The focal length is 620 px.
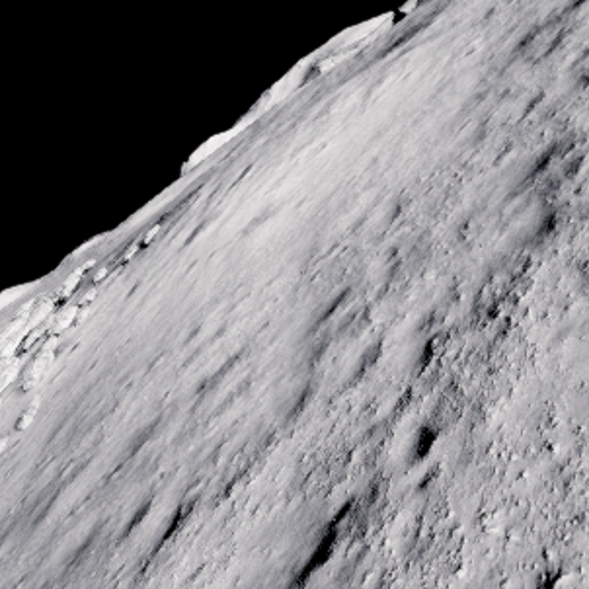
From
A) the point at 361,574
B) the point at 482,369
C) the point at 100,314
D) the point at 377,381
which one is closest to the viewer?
the point at 361,574

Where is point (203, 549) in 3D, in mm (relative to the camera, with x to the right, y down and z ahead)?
(-976, 2890, 8423)

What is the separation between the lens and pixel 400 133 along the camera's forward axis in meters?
14.0

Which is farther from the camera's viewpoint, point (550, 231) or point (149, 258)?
point (149, 258)

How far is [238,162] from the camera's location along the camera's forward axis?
19971 millimetres

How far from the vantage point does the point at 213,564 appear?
8.07m

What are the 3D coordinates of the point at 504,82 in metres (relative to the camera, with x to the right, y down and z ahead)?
(4.44, -4.49, 12.25)

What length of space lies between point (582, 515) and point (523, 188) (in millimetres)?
5187

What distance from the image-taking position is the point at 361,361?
874 cm

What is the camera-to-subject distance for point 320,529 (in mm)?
7106

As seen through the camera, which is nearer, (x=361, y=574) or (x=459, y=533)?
(x=459, y=533)

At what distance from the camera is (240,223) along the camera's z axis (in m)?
16.2

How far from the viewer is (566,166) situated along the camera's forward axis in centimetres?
832

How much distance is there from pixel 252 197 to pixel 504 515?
1263 cm

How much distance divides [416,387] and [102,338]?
11.8m

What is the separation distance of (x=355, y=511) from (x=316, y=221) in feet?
25.0

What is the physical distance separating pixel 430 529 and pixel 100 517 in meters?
6.67

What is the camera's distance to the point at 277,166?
17.5 m

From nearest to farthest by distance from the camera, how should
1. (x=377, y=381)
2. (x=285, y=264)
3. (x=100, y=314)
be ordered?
(x=377, y=381), (x=285, y=264), (x=100, y=314)

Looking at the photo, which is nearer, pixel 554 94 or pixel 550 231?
pixel 550 231

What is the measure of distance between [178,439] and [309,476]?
3711 mm

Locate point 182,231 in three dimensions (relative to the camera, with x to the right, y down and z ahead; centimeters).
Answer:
(-319, -200, 1907)

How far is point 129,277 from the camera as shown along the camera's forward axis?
1954 centimetres
